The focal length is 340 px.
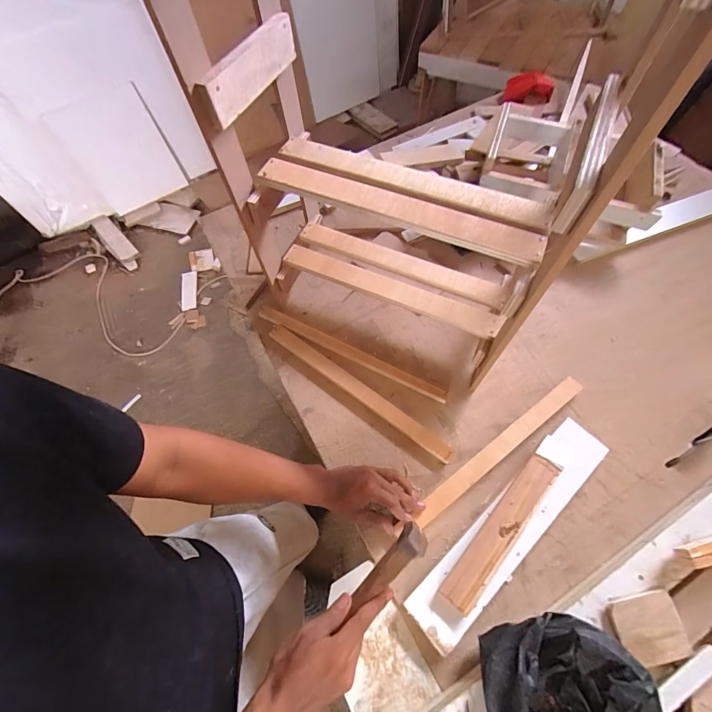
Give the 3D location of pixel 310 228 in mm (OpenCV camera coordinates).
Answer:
(-96, -269, 709)

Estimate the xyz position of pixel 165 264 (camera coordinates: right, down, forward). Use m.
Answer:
(-0.995, -0.479, 1.754)

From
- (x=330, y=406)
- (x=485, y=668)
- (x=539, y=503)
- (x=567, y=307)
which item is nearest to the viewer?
(x=485, y=668)

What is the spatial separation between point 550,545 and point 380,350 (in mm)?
435

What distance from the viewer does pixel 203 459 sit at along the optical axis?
0.40 meters

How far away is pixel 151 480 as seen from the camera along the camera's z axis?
355 mm

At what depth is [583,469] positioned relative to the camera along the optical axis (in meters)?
0.56

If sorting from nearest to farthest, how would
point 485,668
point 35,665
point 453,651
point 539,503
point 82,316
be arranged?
point 35,665 → point 485,668 → point 453,651 → point 539,503 → point 82,316

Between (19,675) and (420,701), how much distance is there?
1.561ft

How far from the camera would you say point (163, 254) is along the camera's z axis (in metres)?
1.77

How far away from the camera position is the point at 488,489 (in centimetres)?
56.9

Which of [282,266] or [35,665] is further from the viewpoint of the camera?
[282,266]

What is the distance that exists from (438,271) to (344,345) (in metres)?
0.24

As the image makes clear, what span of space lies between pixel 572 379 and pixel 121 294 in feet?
6.30

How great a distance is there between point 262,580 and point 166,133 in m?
2.08

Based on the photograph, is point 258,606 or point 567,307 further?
point 567,307

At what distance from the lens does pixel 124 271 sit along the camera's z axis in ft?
5.68

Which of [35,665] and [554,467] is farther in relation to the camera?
[554,467]

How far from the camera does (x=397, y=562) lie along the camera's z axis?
1.395ft

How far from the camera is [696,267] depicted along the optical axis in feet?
2.48

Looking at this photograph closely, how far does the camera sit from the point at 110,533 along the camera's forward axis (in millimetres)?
289

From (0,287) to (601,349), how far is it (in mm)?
2485

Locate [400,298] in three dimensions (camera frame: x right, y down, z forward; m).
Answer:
(0.083, -0.107, 0.626)
